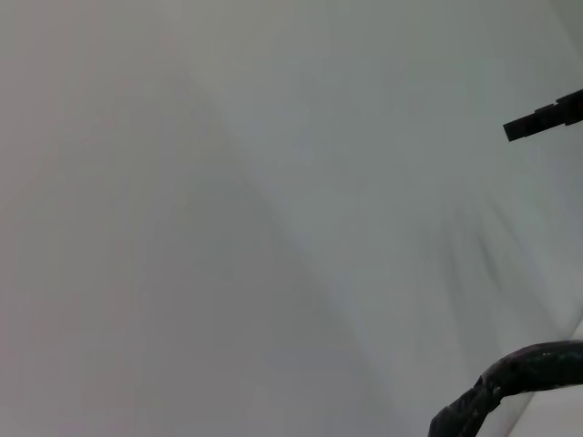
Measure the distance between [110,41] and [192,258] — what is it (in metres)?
0.150

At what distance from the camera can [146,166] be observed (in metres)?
0.349

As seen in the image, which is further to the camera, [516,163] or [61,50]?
[516,163]

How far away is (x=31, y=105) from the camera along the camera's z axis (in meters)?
0.318

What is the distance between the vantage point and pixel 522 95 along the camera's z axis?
0.610 metres

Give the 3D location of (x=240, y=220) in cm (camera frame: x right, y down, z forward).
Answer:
(-3.0, 0.0, 37.8)

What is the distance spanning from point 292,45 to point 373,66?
0.283ft

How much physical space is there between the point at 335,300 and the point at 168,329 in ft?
0.436

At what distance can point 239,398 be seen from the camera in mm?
343

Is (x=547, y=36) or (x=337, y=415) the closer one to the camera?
(x=337, y=415)

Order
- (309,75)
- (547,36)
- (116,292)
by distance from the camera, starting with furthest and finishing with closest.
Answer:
(547,36), (309,75), (116,292)

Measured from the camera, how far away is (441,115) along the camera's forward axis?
529 millimetres

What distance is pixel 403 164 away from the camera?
484 mm

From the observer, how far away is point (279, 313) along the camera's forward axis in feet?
1.237

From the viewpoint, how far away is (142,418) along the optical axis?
304mm

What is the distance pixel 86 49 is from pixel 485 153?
0.382m

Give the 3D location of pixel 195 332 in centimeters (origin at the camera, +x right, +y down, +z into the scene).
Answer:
(-5.5, 6.8, 33.7)

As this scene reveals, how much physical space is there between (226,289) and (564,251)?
39.4cm

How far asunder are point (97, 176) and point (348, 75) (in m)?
0.240

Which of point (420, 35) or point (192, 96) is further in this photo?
point (420, 35)

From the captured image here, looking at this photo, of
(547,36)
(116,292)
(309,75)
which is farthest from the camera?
(547,36)

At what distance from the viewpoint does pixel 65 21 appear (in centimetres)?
34.7

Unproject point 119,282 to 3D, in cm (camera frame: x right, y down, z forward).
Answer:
(-9.5, 3.5, 31.9)
